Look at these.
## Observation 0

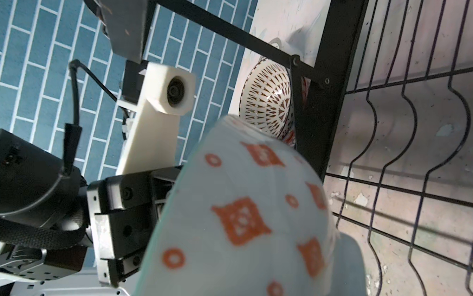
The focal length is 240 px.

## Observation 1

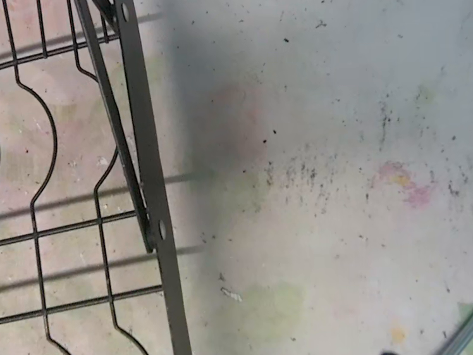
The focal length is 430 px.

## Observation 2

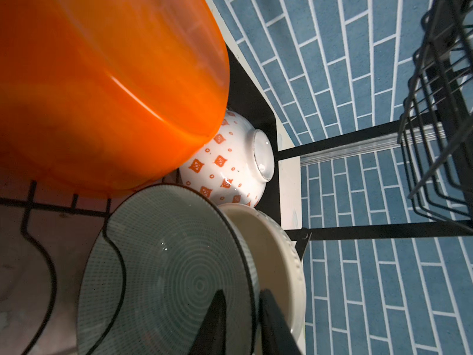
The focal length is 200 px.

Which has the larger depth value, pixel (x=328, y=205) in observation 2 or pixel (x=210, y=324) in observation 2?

pixel (x=328, y=205) in observation 2

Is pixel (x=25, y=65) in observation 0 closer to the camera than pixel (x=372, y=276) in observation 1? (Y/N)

N

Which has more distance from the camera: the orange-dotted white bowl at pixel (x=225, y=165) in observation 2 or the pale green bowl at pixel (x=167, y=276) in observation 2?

the orange-dotted white bowl

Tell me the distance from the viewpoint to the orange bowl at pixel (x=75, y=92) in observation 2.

about 6.1 centimetres

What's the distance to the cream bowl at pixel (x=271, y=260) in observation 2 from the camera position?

about 12.3 centimetres

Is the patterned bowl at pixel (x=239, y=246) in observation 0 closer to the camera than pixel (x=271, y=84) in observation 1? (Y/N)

Y

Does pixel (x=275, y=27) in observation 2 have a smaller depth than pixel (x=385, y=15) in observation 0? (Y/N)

N

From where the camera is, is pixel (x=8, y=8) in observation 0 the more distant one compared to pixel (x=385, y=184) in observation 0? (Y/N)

Y

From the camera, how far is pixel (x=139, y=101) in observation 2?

about 6.8 centimetres

